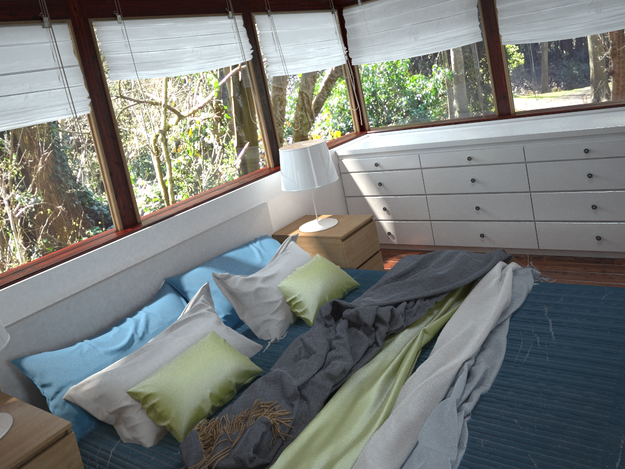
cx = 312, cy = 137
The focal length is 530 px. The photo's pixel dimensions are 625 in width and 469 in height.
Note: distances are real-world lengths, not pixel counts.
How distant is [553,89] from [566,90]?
0.09 meters

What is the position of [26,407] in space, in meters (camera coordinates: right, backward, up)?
(-1.12, -2.08, -1.06)

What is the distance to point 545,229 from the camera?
3.67m

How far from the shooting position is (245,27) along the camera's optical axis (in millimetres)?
3979

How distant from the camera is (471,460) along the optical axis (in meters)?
1.66

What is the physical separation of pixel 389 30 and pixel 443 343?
9.97 ft

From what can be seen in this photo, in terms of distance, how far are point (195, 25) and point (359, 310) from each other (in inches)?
85.4

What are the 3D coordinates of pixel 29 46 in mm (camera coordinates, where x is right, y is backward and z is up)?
(-1414, -2662, 458)

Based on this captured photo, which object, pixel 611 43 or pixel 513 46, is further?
pixel 513 46

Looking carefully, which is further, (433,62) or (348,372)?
(433,62)

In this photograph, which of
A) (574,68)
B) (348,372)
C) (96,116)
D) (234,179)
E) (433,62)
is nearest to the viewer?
(348,372)

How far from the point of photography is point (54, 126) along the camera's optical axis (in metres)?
2.76

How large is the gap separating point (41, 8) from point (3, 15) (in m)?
0.20

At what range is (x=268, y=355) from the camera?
2.53m

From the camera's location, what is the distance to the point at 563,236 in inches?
142

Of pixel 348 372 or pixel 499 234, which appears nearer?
pixel 348 372

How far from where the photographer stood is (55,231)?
271 centimetres

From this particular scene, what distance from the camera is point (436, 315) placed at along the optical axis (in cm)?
246

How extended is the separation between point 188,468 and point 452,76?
11.8 ft

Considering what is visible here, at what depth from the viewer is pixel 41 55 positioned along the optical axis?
2.71 metres

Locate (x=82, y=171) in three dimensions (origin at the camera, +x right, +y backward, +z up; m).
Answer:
(-1.22, -2.83, -0.18)

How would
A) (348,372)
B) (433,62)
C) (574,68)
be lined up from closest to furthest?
(348,372) → (574,68) → (433,62)

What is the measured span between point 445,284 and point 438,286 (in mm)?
38
